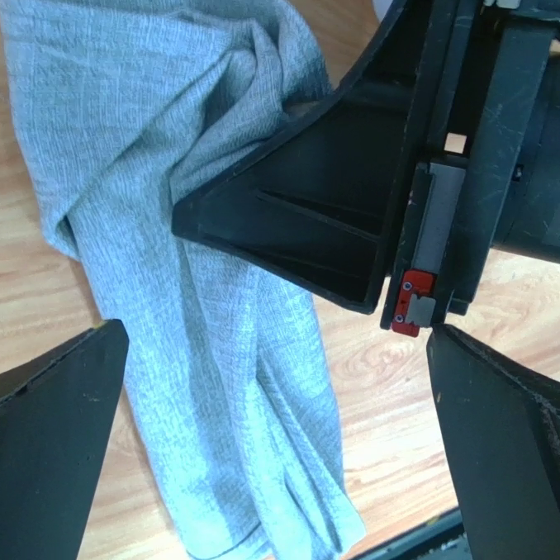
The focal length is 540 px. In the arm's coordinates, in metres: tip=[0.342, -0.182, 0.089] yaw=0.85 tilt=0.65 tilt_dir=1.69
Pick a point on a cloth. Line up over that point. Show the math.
Cloth: at (163, 65)
Where the gripper would land: (185, 242)
Offset right in the image ≈ -0.009 m
Offset up in the image ≈ 0.068 m
Image right, in the arm's axes = (cos(yaw), sin(yaw)) = (cos(0.85), sin(0.85)) = (0.660, 0.751)
Image up, in the arm's axes = (-sin(yaw), cos(yaw)) = (-0.751, 0.660)
Move = offset right · image right + offset up · image up = -0.009 · (0.660, 0.751) + 0.068 · (-0.751, 0.660) = (-0.057, 0.038) m
Goal = tip + move = (0.342, -0.182) + (-0.057, 0.038) = (0.285, -0.144) m
Length of the move = √((-0.057)² + 0.038²) = 0.069 m
Lined up before moving (within 0.02 m)? 0.069 ≥ 0.02, so no
